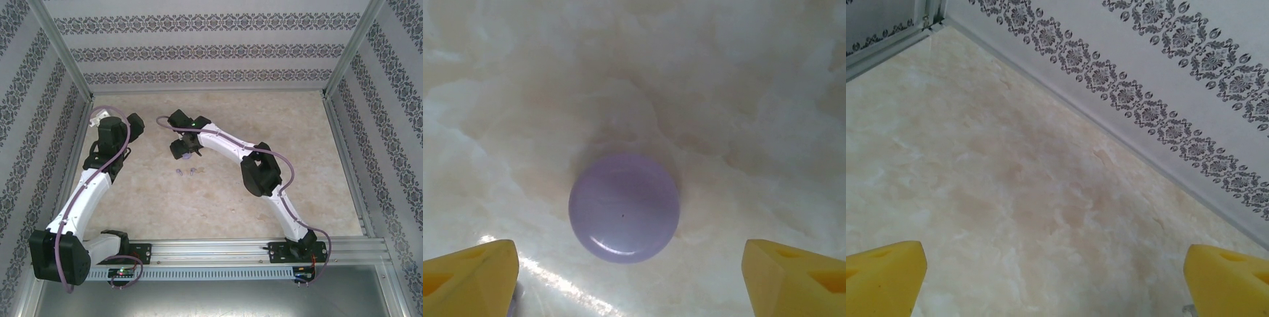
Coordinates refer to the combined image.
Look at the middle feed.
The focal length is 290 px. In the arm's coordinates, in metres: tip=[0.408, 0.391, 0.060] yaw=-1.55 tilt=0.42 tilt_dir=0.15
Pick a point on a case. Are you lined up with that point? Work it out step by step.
Case: at (625, 206)
Going straight down, the gripper lands at: (633, 227)
Gap right in the image ≈ -0.004 m
Gap up in the image ≈ 0.009 m
Image right, in the arm's axes = (cos(yaw), sin(yaw)) = (cos(-1.55), sin(-1.55)) = (0.021, -1.000)
Image up, in the arm's axes = (-sin(yaw), cos(yaw)) = (1.000, 0.021)
Move = gap right × image right + gap up × image up = -0.004 × (0.021, -1.000) + 0.009 × (1.000, 0.021) = (0.009, 0.004) m
New position = tip + move = (0.408, 0.391) + (0.009, 0.004) = (0.417, 0.395) m
Distance to move = √(0.009² + 0.004²) = 0.010 m
Lined up (within 0.02 m)? 0.010 < 0.02, so yes
